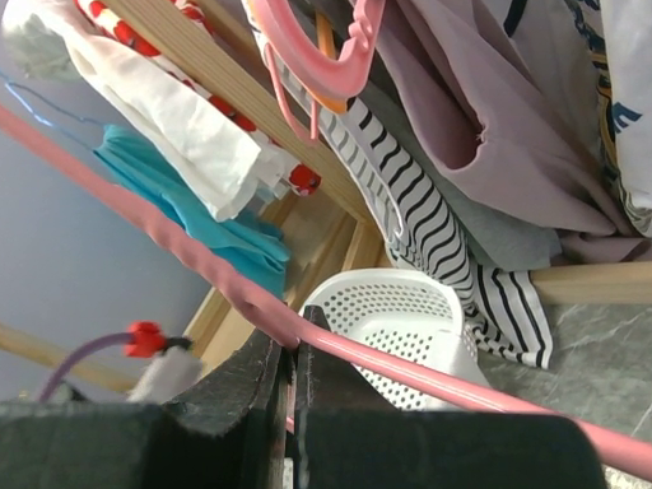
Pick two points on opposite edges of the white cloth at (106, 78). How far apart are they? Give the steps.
Real span ≈ 34.8 cm
Endpoints: (7, 3), (256, 191)
Span in pixels = √((256 − 7)² + (191 − 3)²) = 312 px
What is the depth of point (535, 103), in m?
0.367
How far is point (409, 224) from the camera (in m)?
0.413
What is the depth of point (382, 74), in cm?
33.7
